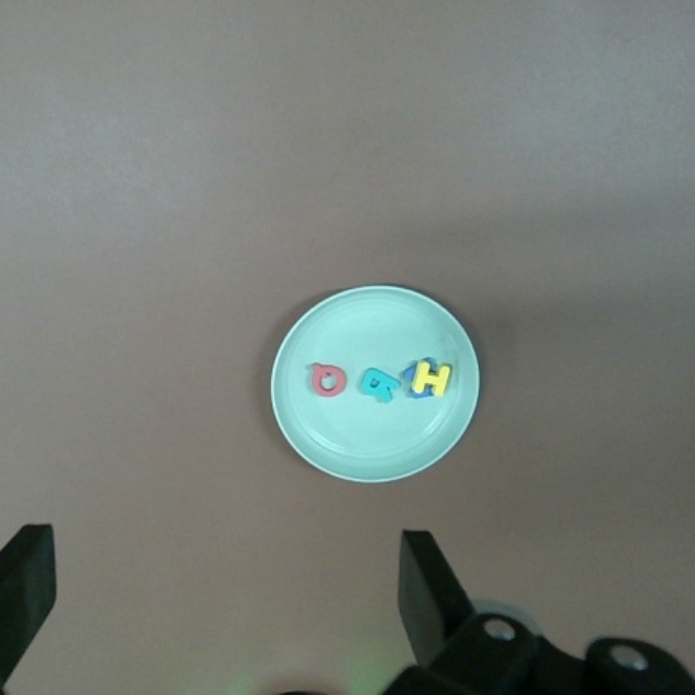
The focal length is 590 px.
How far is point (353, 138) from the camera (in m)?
0.53
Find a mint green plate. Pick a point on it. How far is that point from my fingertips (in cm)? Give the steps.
Where the fingertips would meet: at (228, 559), depth ≈ 16.4 cm
Mint green plate: at (362, 438), depth ≈ 60.1 cm
Ahead = object depth − fingertip depth = 60.1 − 16.4 = 43.7 cm
Right of the fingertips ≈ 11.0 cm
Down from the fingertips ≈ 4.0 cm
Distance = √(ahead² + right² + down²) = √(43.7² + 11.0² + 4.0²) = 45.2 cm
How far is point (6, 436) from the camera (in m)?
0.62
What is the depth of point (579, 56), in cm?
51.1
